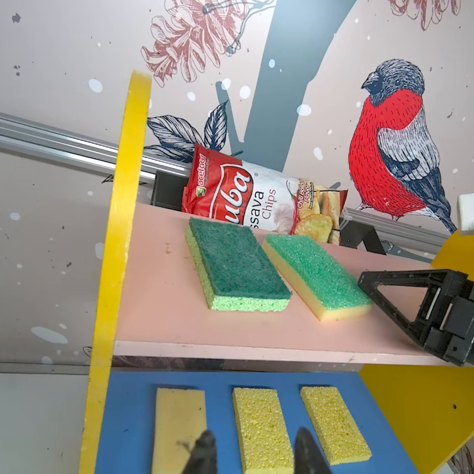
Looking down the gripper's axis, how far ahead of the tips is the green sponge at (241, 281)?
That'd be 16.7 cm.
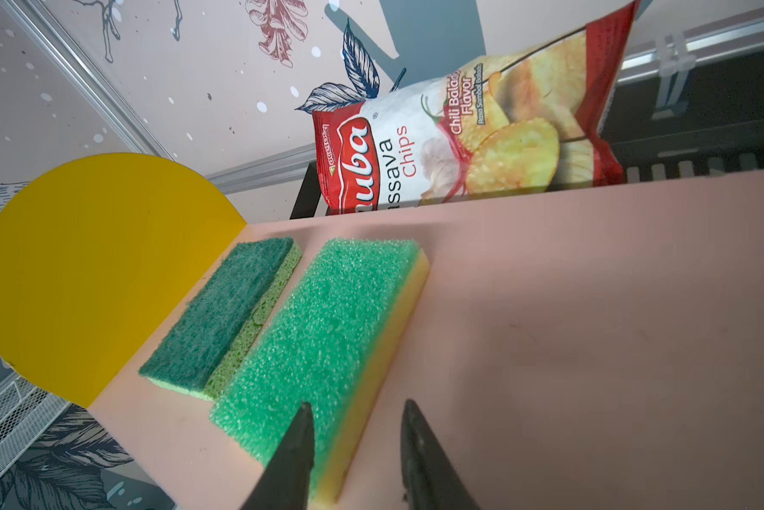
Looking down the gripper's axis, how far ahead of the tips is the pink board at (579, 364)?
That'd be 1.4 cm.
